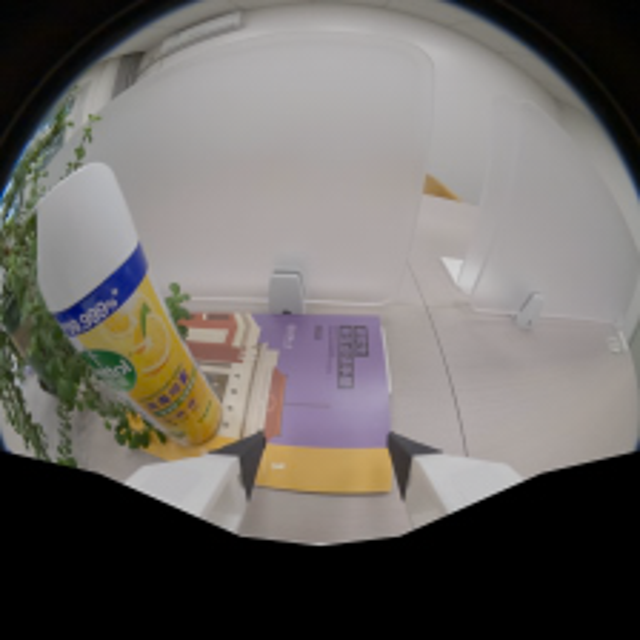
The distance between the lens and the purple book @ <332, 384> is 22.0 cm.
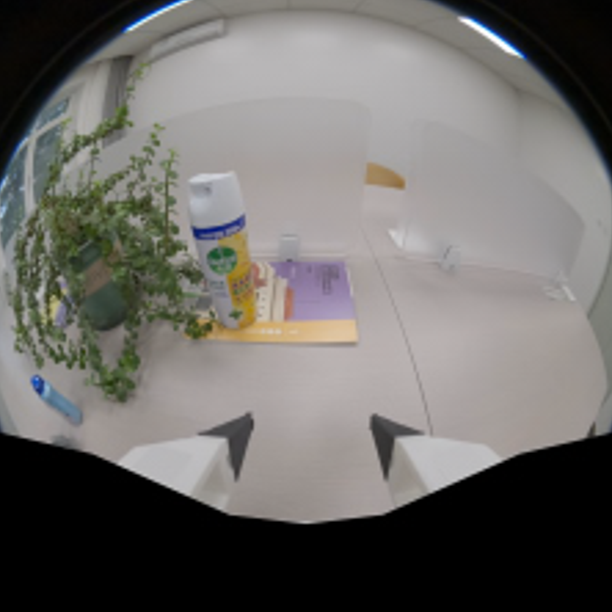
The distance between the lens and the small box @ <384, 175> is 122.0 cm.
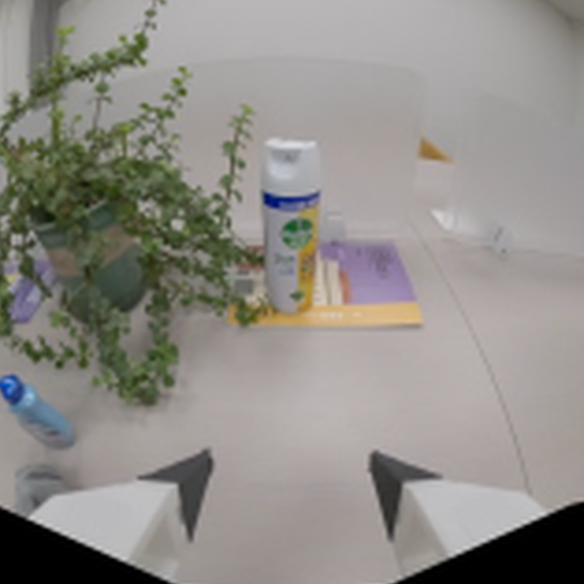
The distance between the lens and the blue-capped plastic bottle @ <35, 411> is 21.9 cm.
